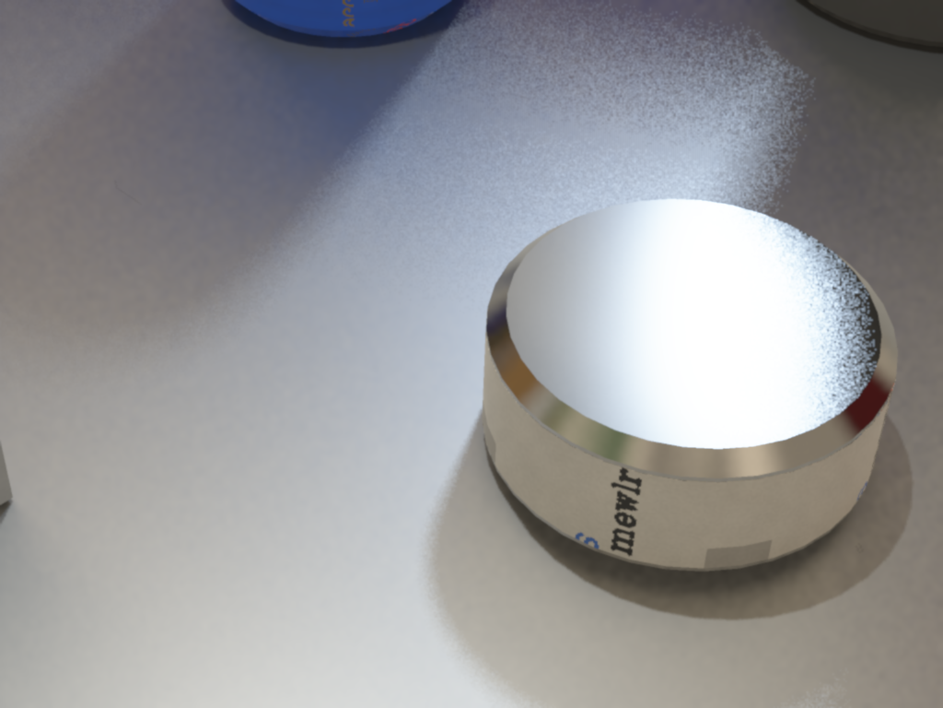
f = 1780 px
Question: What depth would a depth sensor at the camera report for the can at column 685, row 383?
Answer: 35.2 centimetres

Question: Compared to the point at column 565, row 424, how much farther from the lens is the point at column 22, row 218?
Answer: 9.4 centimetres

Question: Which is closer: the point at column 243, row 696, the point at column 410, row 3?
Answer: the point at column 243, row 696

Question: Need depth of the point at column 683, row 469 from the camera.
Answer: 33.9 centimetres

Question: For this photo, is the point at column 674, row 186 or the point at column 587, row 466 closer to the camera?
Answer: the point at column 587, row 466

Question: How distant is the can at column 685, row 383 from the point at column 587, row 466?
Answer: 2.6 centimetres

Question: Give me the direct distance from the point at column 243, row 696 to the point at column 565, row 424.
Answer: 8.0 centimetres

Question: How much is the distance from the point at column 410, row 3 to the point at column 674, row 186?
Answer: 9.6 centimetres

